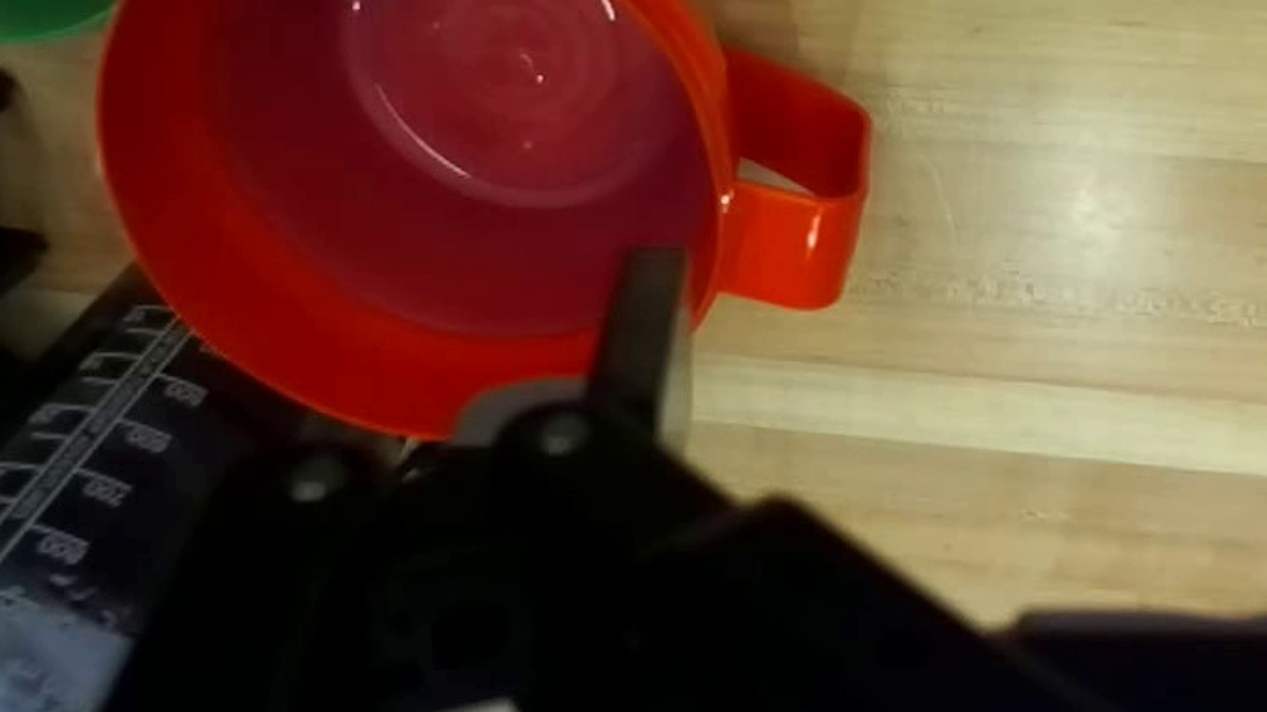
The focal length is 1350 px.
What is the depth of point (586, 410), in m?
0.117
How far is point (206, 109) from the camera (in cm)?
30.6
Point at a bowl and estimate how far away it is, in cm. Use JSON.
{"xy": [208, 246], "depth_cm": 30.9}
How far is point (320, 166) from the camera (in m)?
0.341
